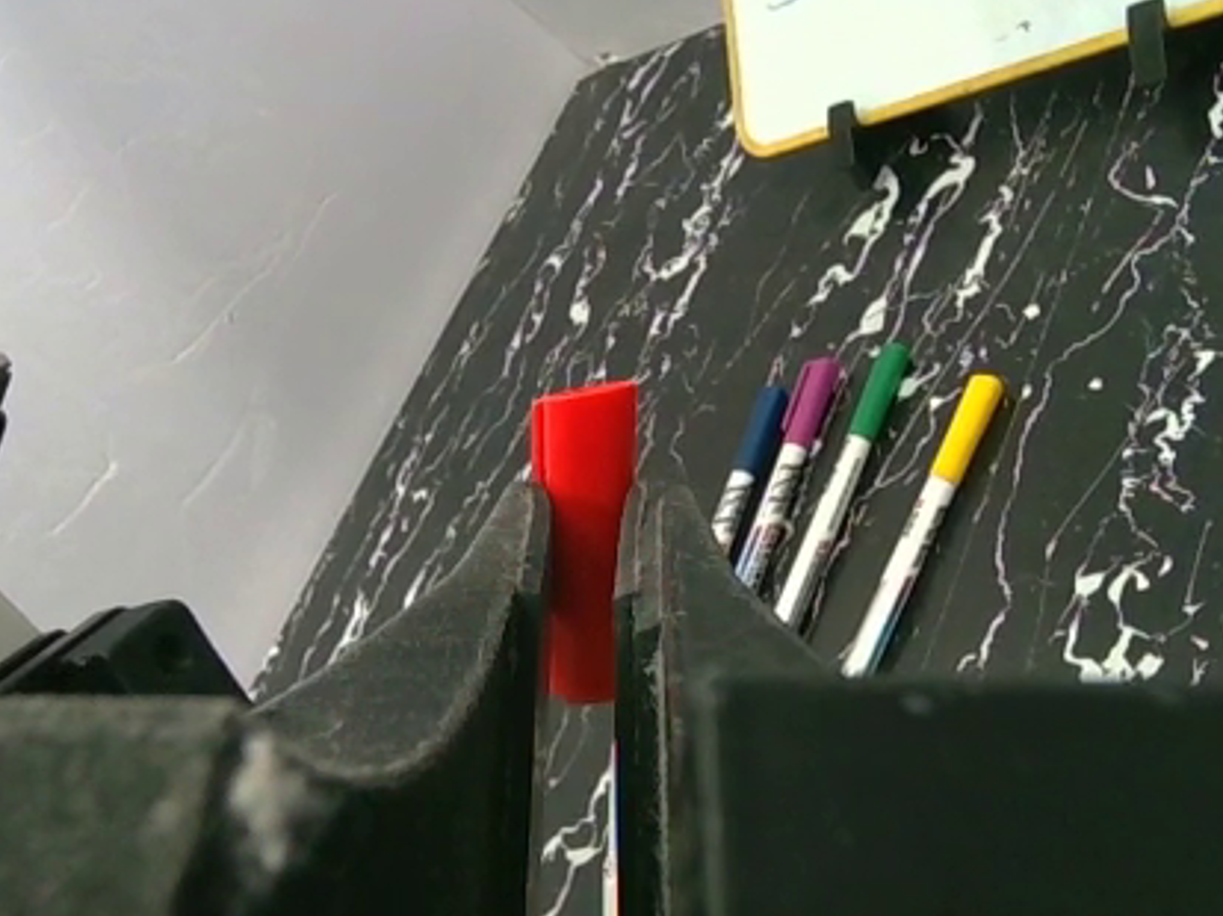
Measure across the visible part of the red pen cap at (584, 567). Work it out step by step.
True size: about 4.1 cm
Edges: (584, 388), (584, 701)
Size in the image = 701 - 388 = 313 px
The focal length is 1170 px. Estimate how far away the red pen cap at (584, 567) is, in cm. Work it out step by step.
Distance = focal length * true size / size in the image = 1170 * 4.1 / 313 = 15.3 cm
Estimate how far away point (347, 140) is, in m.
0.824
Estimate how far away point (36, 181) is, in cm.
70.7
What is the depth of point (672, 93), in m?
0.775
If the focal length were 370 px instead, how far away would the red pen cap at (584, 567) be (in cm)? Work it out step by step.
Distance = focal length * true size / size in the image = 370 * 4.1 / 313 = 4.8 cm
